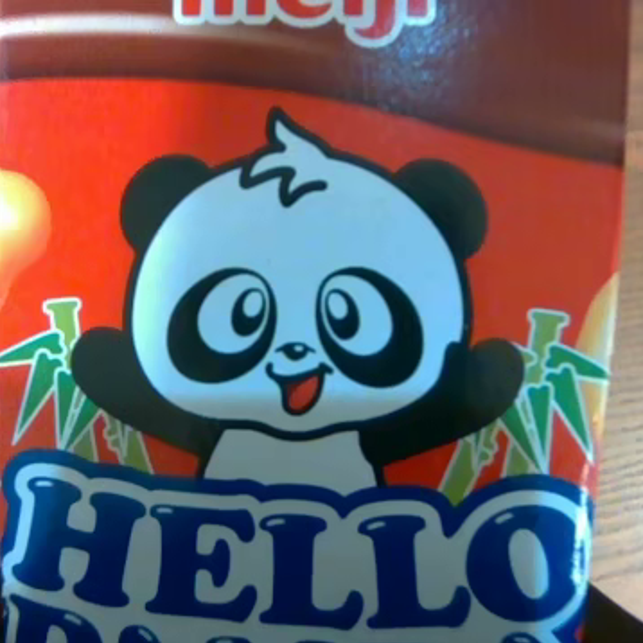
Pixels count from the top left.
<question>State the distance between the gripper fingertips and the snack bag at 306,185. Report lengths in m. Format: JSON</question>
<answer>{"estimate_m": 0.062}</answer>
